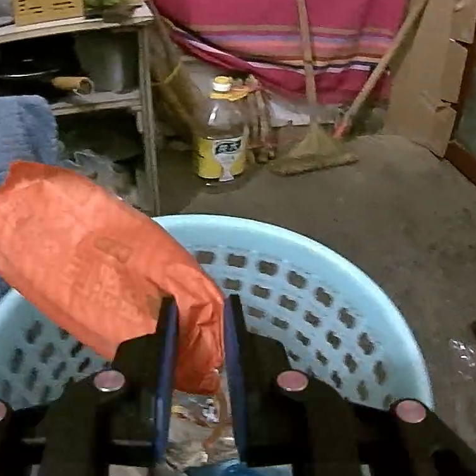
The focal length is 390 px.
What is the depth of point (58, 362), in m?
0.247
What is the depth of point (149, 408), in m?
0.069
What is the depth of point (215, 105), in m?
1.066
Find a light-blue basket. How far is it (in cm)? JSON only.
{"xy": [323, 284], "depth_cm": 25.3}
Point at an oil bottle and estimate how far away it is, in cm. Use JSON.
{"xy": [222, 145], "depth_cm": 108.4}
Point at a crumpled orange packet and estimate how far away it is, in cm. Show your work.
Position in the image: (96, 258)
Edges: (67, 332), (154, 222)
Span in pixels = √((154 - 67)² + (332 - 222)²) = 140 px
True span ≈ 5.8 cm
Depth = focal length · true span / span in pixels = 390 · 5.8 / 140 = 16.2 cm
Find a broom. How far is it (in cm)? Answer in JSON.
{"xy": [314, 145], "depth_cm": 128.2}
